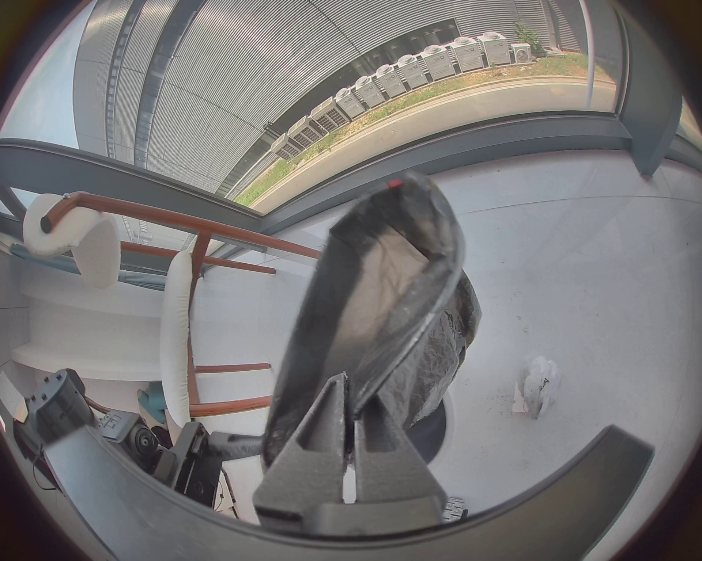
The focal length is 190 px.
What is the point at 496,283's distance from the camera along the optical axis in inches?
13.08

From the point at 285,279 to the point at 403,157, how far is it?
0.596 meters

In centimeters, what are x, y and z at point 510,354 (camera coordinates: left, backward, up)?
(-32.2, -29.4, -14.6)

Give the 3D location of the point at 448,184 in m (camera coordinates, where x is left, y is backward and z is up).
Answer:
(-0.248, -0.413, 0.243)

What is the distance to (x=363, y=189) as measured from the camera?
540 millimetres

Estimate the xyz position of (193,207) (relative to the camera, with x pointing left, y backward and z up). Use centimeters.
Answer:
(58.0, -55.7, 27.6)

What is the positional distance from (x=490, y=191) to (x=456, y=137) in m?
0.157

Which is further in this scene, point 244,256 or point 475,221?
point 244,256

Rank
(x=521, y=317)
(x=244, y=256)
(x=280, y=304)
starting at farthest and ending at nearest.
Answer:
(x=244, y=256) → (x=280, y=304) → (x=521, y=317)

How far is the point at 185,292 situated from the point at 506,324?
61.1 centimetres

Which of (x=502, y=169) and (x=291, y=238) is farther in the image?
(x=291, y=238)

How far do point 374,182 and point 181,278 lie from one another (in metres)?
0.523

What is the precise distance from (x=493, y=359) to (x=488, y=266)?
0.193 meters

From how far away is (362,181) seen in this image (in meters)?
0.514

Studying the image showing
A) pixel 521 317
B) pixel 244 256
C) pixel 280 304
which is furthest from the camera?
pixel 244 256

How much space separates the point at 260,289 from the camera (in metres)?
0.851

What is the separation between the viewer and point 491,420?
28.3cm

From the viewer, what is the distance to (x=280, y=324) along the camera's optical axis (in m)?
0.730

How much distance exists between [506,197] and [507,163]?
0.095 metres

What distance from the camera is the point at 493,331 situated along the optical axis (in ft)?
1.061

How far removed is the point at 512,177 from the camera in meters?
0.316

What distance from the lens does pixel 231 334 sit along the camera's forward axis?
3.287ft

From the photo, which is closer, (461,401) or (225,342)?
(461,401)
